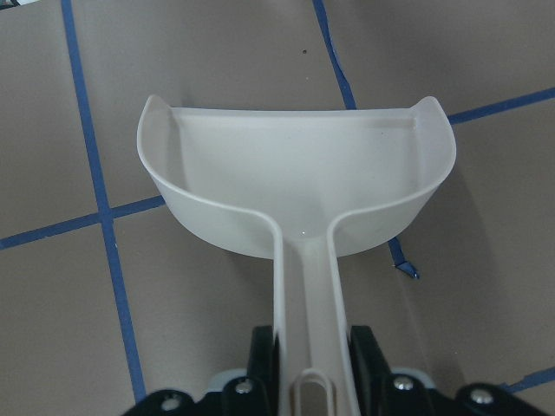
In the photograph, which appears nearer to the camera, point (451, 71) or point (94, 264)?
point (94, 264)

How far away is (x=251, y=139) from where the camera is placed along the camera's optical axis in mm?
329

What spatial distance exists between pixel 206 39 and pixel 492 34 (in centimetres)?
28.5

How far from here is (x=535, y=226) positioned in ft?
1.200

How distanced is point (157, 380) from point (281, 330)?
9.50 inches

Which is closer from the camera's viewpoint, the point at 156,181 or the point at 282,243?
the point at 282,243

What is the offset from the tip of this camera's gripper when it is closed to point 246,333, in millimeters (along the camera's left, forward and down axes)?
(41, 189, 50)

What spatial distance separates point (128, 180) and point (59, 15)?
0.624 ft

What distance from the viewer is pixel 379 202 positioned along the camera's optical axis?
300 millimetres

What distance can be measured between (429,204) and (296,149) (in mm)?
139

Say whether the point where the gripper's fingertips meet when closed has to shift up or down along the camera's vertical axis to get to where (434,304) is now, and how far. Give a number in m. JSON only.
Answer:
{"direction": "down", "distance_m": 0.026}

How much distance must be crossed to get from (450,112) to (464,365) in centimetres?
23.1

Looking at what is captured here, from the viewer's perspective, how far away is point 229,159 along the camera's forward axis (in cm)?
32.0

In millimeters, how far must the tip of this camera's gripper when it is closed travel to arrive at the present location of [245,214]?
69

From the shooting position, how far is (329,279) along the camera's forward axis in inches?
6.90

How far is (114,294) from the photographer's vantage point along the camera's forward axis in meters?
0.354

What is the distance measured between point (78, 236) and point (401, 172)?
286 mm

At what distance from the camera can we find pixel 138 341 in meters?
0.347

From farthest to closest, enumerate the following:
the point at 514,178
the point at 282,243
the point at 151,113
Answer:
the point at 514,178, the point at 151,113, the point at 282,243

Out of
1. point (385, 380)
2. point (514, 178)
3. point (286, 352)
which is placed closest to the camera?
point (385, 380)

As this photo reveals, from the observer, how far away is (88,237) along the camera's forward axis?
0.364 metres

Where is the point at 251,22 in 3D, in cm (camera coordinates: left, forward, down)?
(2.9, 40.2, -18.8)

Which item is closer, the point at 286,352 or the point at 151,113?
the point at 286,352

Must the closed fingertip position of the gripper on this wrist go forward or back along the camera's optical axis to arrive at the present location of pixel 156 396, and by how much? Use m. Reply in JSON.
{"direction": "back", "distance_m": 0.054}

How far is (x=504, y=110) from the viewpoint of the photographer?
387 millimetres

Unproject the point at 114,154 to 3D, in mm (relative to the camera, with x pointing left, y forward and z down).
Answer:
(156, 377, -52)

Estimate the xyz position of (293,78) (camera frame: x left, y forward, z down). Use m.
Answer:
(-0.013, 0.392, -0.128)
